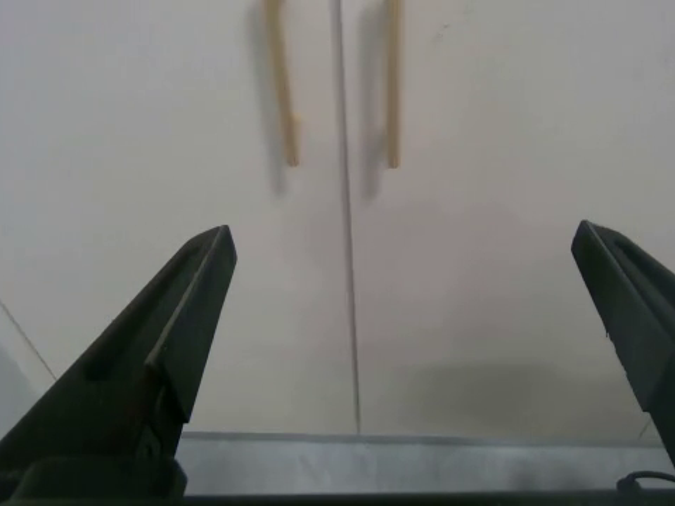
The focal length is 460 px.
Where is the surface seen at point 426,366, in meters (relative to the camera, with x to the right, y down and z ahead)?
(0.113, 0.143, 0.569)

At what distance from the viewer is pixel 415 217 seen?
0.43 meters

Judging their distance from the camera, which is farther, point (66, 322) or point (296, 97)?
point (66, 322)

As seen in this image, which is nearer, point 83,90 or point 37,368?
point 83,90

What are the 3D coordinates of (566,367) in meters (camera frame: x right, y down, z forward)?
(0.286, 0.144, 0.550)

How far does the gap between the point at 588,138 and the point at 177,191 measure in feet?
1.18

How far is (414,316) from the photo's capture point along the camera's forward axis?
511mm

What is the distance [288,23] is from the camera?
33.0 cm

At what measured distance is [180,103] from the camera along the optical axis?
376 millimetres

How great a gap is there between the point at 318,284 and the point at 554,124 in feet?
0.90

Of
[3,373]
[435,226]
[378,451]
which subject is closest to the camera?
[435,226]

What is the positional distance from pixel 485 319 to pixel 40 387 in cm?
60.1

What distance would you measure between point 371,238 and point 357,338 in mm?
150

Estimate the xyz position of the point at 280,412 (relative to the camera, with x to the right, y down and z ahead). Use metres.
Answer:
(-0.080, 0.228, 0.657)

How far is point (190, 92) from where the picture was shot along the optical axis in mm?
369

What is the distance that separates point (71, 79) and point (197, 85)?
98 mm

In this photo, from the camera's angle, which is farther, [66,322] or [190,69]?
[66,322]

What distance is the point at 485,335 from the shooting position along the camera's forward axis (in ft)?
1.72

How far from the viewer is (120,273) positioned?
50.0 centimetres

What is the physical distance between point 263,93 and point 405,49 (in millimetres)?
114

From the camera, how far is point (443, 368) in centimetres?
56.8

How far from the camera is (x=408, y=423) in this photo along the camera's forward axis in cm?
65.8

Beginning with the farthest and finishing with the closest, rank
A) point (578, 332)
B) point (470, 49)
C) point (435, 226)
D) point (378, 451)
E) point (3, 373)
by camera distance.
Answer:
1. point (378, 451)
2. point (3, 373)
3. point (578, 332)
4. point (435, 226)
5. point (470, 49)
